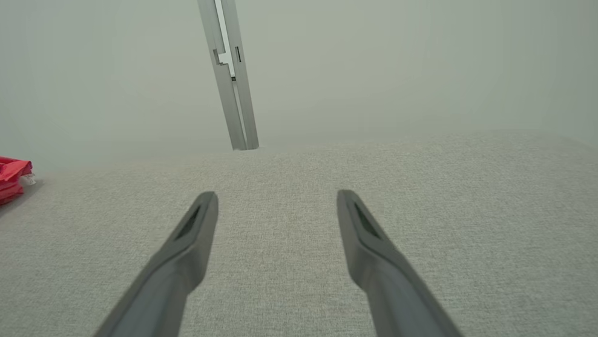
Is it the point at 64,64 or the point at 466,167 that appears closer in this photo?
the point at 466,167

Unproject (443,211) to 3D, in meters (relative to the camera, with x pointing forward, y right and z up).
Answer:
(0.306, 0.140, -0.042)

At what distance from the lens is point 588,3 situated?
0.656 meters

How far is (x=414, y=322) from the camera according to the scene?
0.064 m

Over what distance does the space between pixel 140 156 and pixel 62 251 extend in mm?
592

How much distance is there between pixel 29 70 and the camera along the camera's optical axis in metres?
0.712

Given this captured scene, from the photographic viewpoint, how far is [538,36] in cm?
68.7

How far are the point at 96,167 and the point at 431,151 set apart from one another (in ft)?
1.763

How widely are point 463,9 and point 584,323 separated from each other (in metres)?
0.653

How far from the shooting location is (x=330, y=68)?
0.720 metres

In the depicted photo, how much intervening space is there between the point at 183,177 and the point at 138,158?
20.51 inches

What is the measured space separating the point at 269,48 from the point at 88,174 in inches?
18.45

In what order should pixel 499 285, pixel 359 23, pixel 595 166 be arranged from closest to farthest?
pixel 499 285 → pixel 595 166 → pixel 359 23

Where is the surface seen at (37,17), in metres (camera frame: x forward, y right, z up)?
(0.652, -0.641, 0.374)

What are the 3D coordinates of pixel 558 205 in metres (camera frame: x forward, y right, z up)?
(0.304, 0.247, -0.036)

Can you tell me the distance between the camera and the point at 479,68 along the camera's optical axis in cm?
72.0

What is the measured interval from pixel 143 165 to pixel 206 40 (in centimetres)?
36.9

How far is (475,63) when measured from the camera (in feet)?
2.346

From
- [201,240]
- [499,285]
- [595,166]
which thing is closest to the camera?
[201,240]

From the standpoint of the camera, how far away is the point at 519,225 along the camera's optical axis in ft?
0.930

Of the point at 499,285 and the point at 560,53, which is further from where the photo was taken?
the point at 560,53

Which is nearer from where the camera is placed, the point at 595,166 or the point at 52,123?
the point at 595,166

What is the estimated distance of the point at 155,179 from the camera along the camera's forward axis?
1.364 ft
